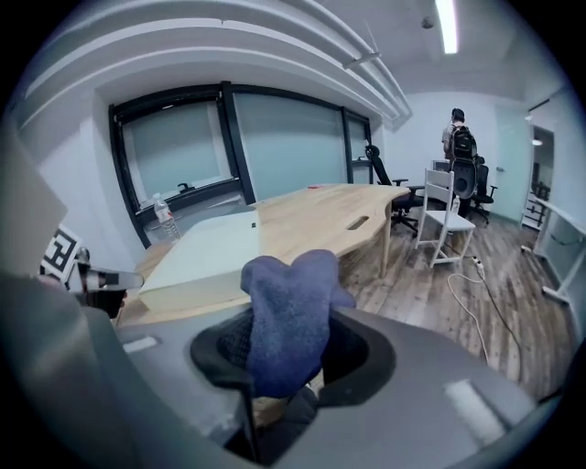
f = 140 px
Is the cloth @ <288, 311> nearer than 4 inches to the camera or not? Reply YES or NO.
YES
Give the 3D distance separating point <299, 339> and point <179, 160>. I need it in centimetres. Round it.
Estimated: 131 centimetres.
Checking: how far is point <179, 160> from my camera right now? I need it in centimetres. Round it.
I'd say 81 centimetres.
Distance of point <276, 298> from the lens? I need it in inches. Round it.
3 inches from the camera.
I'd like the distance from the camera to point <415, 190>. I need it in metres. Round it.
About 1.26 metres.
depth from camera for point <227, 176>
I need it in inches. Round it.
42 inches or so.
